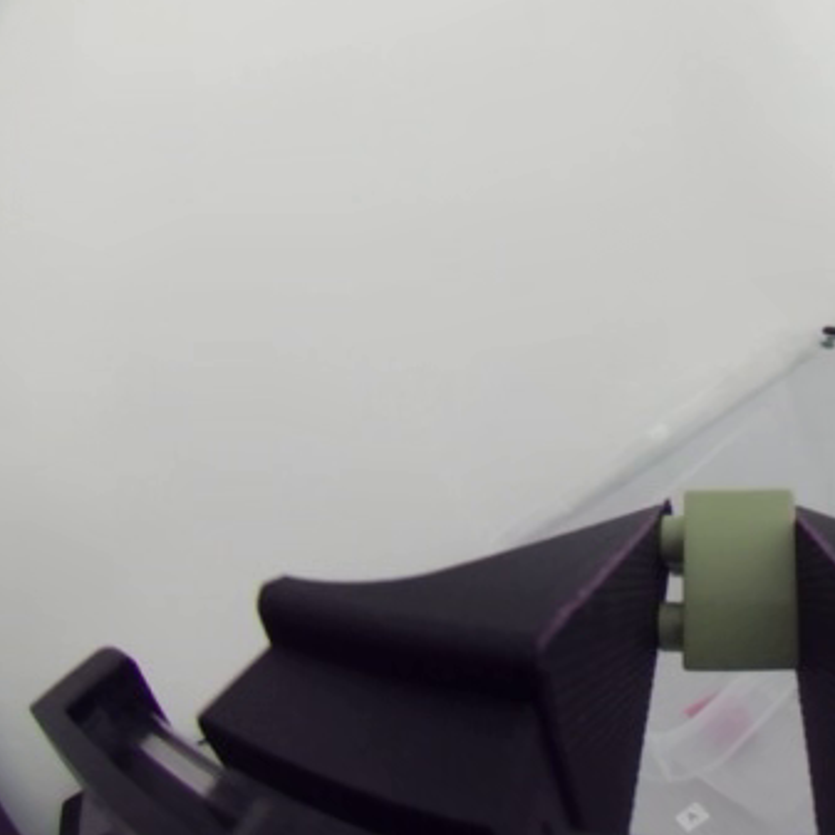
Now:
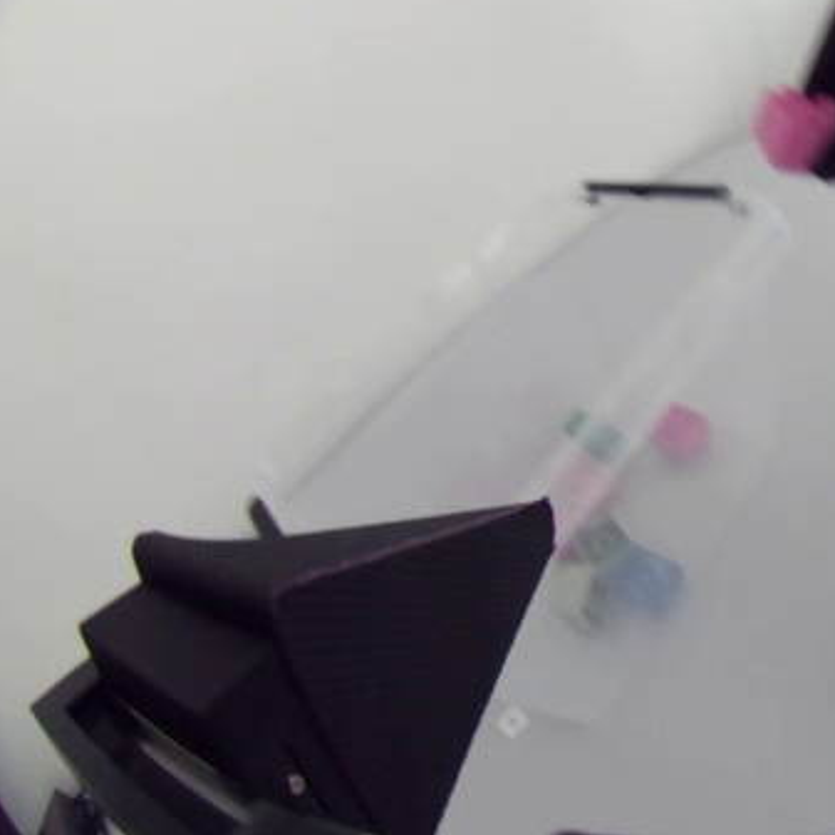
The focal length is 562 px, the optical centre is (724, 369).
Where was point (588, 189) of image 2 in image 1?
[826, 335]
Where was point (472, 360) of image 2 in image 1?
[705, 482]
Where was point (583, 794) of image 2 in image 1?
out of view
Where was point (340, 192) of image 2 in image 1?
[558, 306]
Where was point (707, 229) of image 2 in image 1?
out of view
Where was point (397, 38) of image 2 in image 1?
[616, 165]
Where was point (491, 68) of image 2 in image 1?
[703, 203]
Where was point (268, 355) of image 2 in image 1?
[470, 449]
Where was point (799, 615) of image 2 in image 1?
out of view
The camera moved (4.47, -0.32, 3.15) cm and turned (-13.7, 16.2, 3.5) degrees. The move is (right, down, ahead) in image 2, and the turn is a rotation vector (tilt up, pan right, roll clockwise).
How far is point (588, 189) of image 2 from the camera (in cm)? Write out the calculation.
In image 1: (826, 335)
Lens distortion: too large to triangulate
Depth by eye ≈ 34.2 cm
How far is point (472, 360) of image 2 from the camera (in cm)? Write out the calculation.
In image 1: (705, 482)
Lens distortion: too large to triangulate
Depth by eye ≈ 33.2 cm
